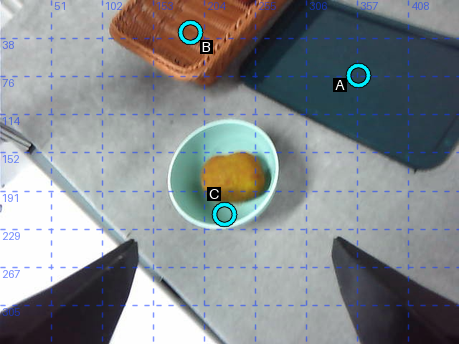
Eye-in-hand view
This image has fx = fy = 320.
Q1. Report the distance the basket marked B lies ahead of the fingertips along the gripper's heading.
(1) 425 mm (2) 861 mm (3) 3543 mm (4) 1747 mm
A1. 1

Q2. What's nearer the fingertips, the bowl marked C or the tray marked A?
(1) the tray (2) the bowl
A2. 2

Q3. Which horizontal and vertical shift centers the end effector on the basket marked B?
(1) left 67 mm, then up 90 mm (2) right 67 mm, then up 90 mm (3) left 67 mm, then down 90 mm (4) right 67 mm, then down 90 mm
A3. 1

